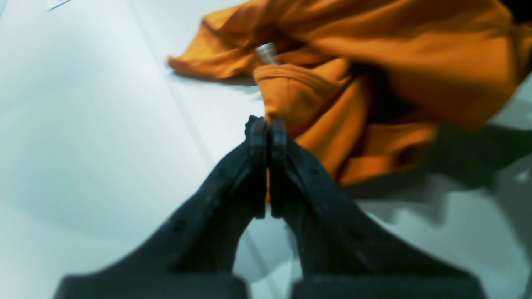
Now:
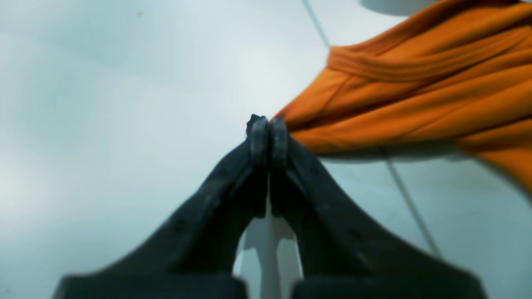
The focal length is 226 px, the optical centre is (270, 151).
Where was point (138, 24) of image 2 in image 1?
[68, 189]
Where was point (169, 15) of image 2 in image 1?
[95, 181]
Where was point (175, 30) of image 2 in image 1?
[100, 193]
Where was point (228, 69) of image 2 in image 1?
[142, 224]
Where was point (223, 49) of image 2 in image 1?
[139, 207]
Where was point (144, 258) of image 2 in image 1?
on the gripper
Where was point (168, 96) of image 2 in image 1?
[89, 253]
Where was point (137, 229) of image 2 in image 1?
out of view
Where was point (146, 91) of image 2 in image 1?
[69, 250]
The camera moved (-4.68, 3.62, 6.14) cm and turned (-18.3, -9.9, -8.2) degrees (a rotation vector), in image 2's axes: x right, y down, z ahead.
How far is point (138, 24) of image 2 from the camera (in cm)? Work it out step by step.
Match in image 1: (68, 189)
Lens distortion: small
Without the rotation = (68, 189) rotated by (18.3, 9.9, 8.2) degrees = (129, 92)
Parallax in y = 92 − 24 = 68 px
Pixels from centre = 92 − 151 = -59 px
Depth = (focal length × move down − pixels from centre × move ahead) ÷ parallax = (226 × 3.62 − (-59) × 6.14) ÷ 68 = (818.12 − (-362.26)) ÷ 68 = 1180.38 ÷ 68 = 17.4 cm
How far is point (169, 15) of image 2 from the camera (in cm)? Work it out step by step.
Match in image 1: (95, 181)
Lens distortion: small
Without the rotation = (95, 181) rotated by (18.3, 9.9, 8.2) degrees = (150, 88)
Parallax in y = 88 − 15 = 73 px
Pixels from centre = 88 − 151 = -63 px
Depth = (focal length × move down − pixels from centre × move ahead) ÷ parallax = (226 × 3.62 − (-63) × 6.14) ÷ 73 = (818.12 − (-386.82)) ÷ 73 = 1204.94 ÷ 73 = 16.5 cm
